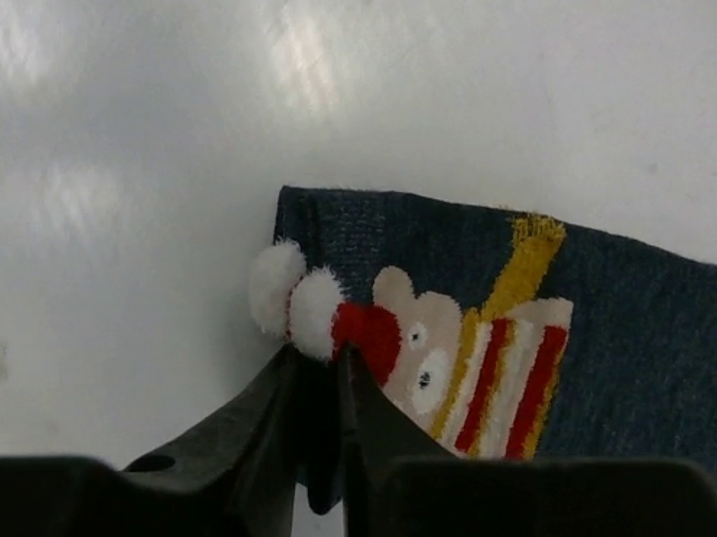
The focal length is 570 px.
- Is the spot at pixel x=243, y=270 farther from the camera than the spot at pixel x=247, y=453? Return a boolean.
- True
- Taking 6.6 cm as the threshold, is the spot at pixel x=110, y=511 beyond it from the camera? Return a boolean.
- False
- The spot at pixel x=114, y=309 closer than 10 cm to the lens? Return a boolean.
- False
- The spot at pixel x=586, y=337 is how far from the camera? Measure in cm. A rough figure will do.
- 16 cm
